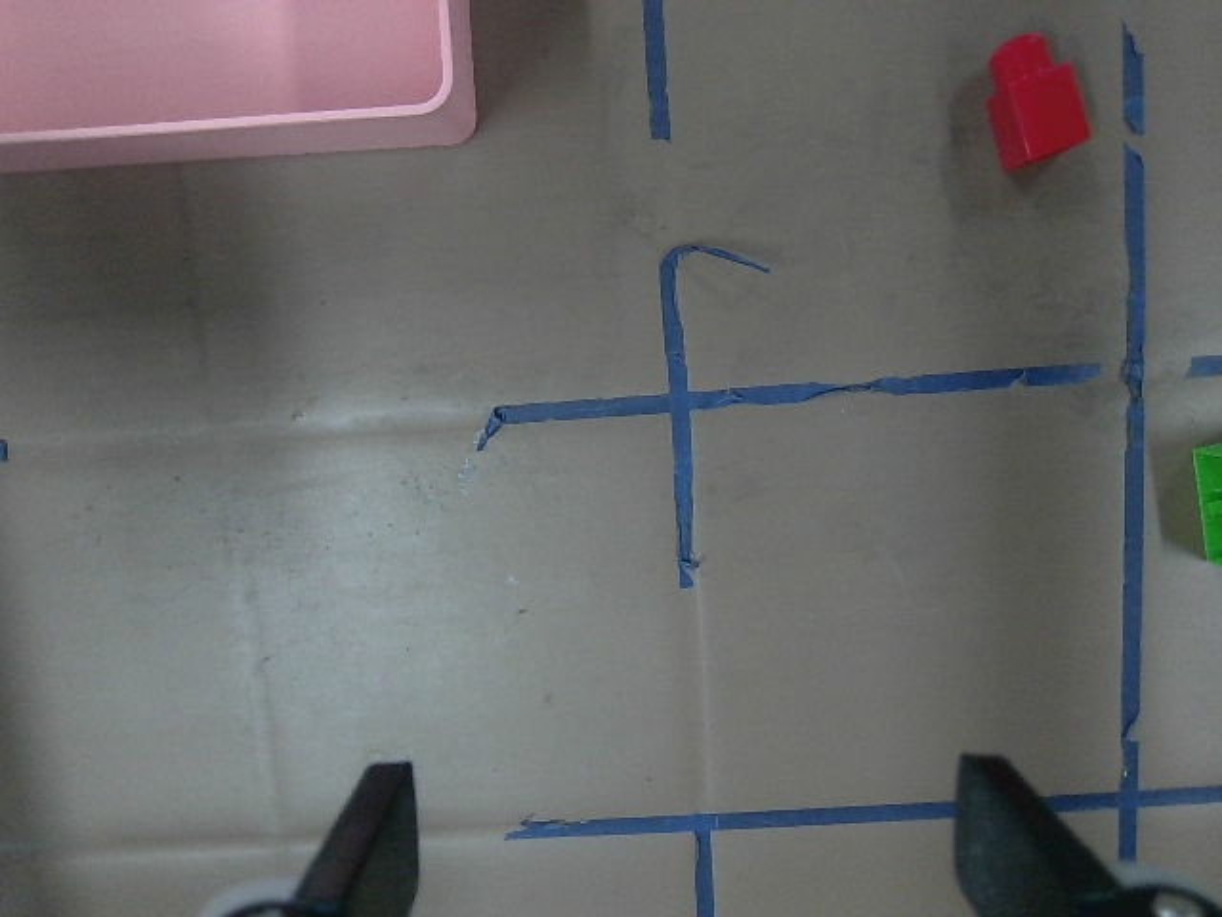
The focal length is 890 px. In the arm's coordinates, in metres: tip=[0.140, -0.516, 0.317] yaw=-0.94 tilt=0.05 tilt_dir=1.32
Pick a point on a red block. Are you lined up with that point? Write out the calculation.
Red block: at (1037, 113)
Going straight down, the gripper lands at: (658, 522)
Gap right in the image ≈ 0.181 m
Gap up in the image ≈ 0.196 m
Image right, in the arm's axes = (cos(yaw), sin(yaw)) = (cos(-0.94), sin(-0.94)) = (0.590, -0.808)
Image up, in the arm's axes = (-sin(yaw), cos(yaw)) = (0.808, 0.590)
Move = gap right · image right + gap up · image up = 0.181 · (0.590, -0.808) + 0.196 · (0.808, 0.590) = (0.265, -0.031) m
Target = tip + move = (0.140, -0.516) + (0.265, -0.031) = (0.405, -0.547) m
Length of the move = √(0.265² + (-0.031)²) = 0.267 m
Lined up (within 0.02 m)? 0.267 ≥ 0.02, so no
